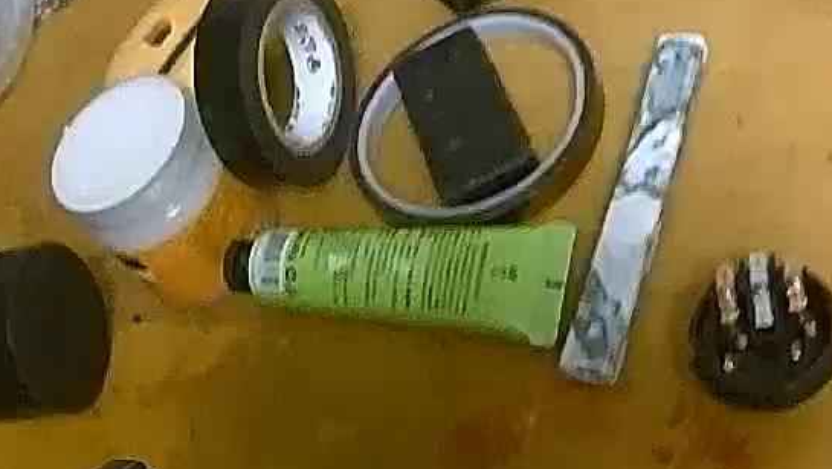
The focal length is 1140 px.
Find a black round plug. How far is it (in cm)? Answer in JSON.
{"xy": [770, 330], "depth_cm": 29.1}
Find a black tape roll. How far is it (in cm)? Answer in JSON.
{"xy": [274, 75], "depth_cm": 36.1}
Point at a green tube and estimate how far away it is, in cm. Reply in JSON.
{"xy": [423, 274], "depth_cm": 33.1}
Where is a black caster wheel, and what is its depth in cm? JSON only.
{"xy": [11, 330], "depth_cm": 32.3}
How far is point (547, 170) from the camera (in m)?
0.344
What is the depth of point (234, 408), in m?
0.342
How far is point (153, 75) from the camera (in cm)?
34.9
